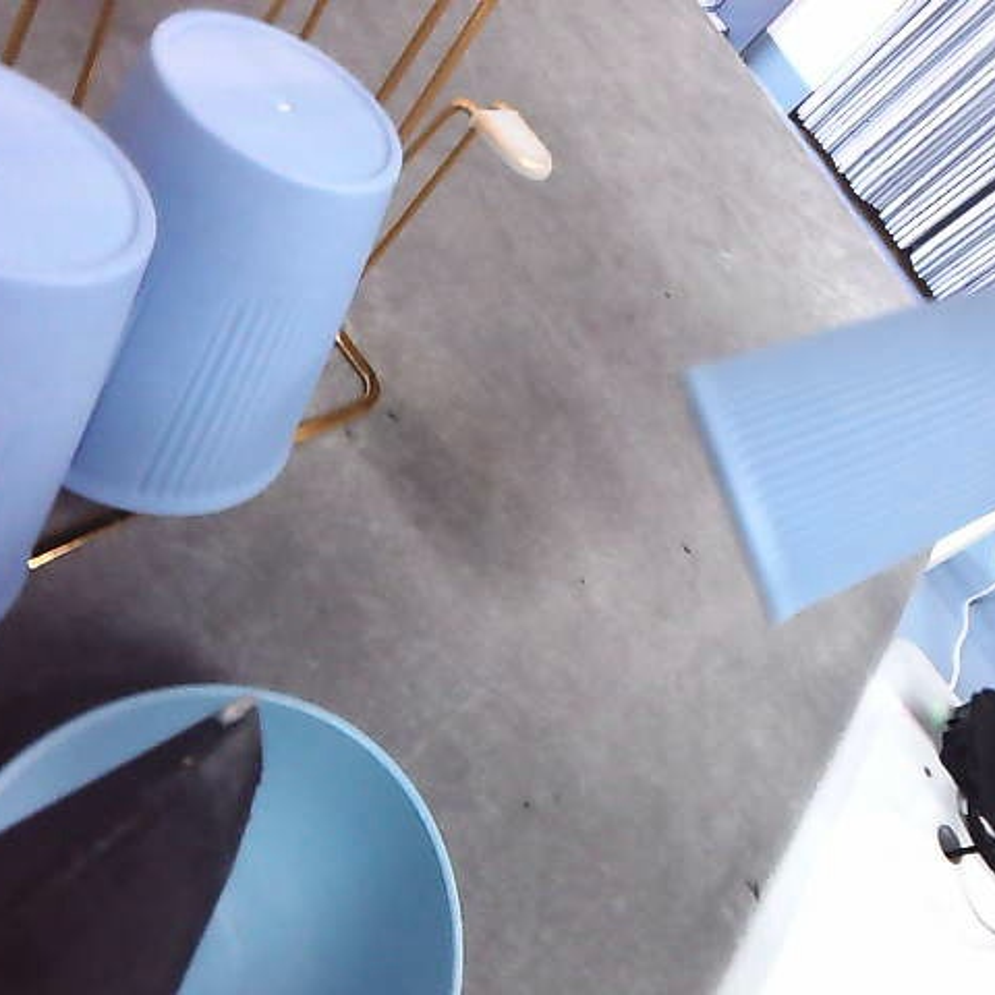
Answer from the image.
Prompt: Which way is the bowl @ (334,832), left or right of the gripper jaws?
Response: left

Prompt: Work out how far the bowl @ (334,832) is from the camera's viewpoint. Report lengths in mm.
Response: about 257 mm

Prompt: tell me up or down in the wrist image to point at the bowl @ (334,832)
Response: down

